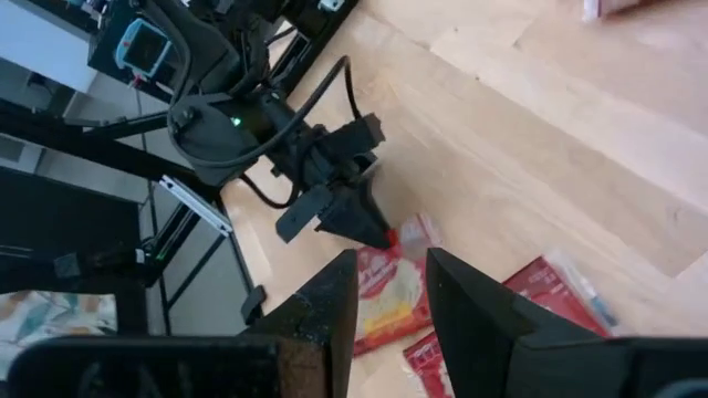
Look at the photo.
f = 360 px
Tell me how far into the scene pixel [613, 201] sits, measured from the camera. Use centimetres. 28.4
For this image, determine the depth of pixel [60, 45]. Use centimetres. 414.5
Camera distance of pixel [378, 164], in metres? 0.453
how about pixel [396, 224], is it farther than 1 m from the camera No.
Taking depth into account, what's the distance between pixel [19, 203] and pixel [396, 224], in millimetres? 3157
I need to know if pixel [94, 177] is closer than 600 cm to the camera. Yes.
